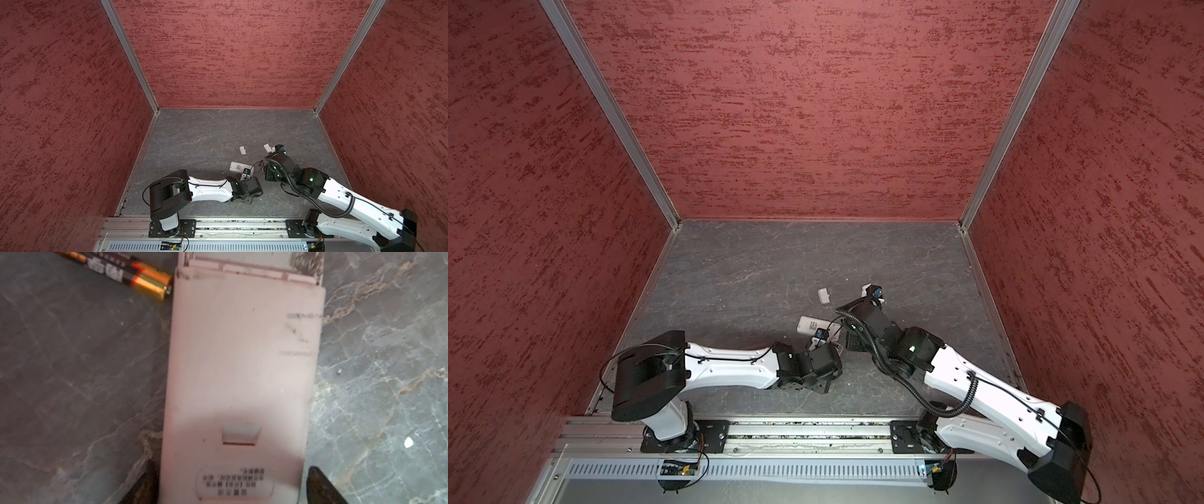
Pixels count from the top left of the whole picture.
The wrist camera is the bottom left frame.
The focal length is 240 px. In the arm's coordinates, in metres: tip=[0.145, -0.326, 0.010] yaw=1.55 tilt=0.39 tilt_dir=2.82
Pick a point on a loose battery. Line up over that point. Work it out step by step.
Loose battery: pixel (105, 260)
Going straight down, the gripper lands at: (230, 483)
Offset right in the image: about -0.043 m
Offset up in the image: about 0.079 m
Image right, in the arm's axes = (cos(yaw), sin(yaw)) = (cos(1.55), sin(1.55)) = (0.021, 1.000)
Image up, in the arm's axes = (-sin(yaw), cos(yaw)) = (-1.000, 0.021)
Move = offset right * image right + offset up * image up = -0.043 * (0.021, 1.000) + 0.079 * (-1.000, 0.021) = (-0.080, -0.041) m
New position = tip + move = (0.145, -0.326) + (-0.080, -0.041) = (0.065, -0.367) m
Distance to move = sqrt((-0.080)^2 + (-0.041)^2) = 0.090 m
Already lined up (within 0.02 m)? 0.090 >= 0.02, so no
